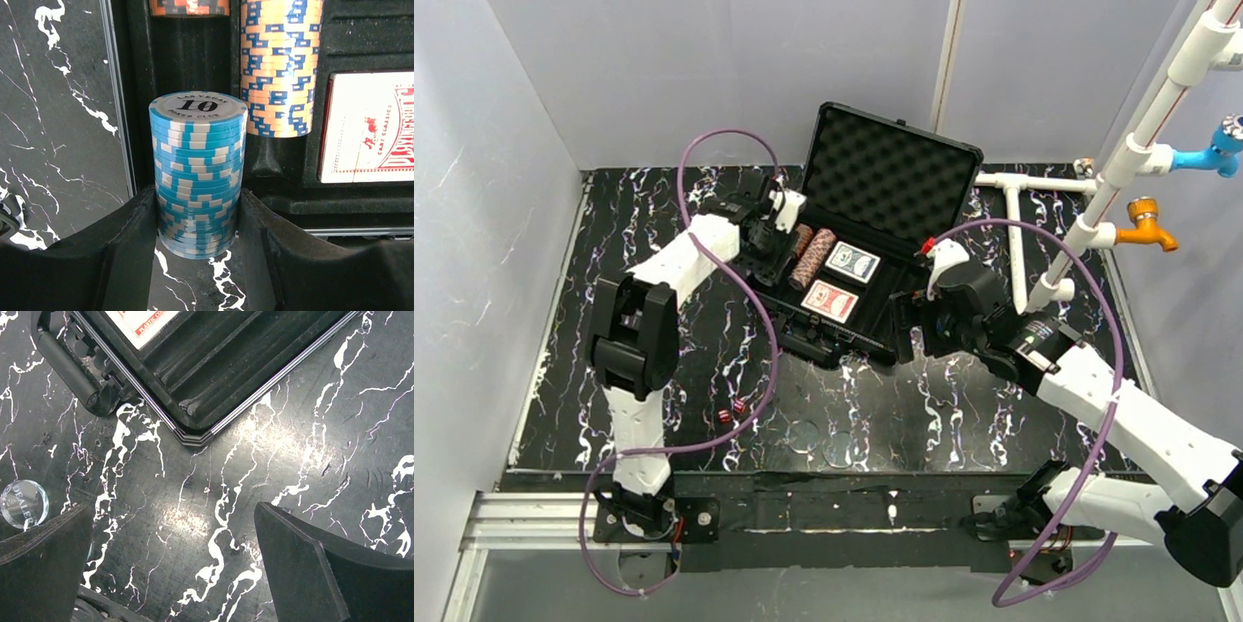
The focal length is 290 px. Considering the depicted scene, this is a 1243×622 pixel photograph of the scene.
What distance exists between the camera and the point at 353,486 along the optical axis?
0.303m

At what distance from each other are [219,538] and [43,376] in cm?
27.1

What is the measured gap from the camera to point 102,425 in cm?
31.5

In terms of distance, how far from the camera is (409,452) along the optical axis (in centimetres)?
29.9

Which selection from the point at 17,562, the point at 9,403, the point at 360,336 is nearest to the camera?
the point at 17,562

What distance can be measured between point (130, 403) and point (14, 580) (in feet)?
0.861

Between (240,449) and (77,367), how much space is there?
193mm

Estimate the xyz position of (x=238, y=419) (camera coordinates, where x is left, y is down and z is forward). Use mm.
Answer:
(-32, -49, 307)

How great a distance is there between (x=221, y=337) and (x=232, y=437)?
98mm

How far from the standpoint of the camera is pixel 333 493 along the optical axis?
0.304m

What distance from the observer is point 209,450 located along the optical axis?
309 mm

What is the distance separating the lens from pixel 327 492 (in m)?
0.304

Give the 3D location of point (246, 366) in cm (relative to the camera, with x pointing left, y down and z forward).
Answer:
(-3.8, -10.0, 29.4)

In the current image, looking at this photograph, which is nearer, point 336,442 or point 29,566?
point 29,566

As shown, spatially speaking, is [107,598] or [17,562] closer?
[17,562]

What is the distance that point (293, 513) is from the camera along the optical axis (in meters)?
0.307

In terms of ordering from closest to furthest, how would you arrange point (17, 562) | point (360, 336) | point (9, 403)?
point (17, 562) → point (360, 336) → point (9, 403)

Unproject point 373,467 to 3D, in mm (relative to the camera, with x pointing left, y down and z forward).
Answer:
(-163, 1, 301)

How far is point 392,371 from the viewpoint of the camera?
11.72 inches

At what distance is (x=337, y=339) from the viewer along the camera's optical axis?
0.300m

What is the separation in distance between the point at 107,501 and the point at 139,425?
0.094 metres
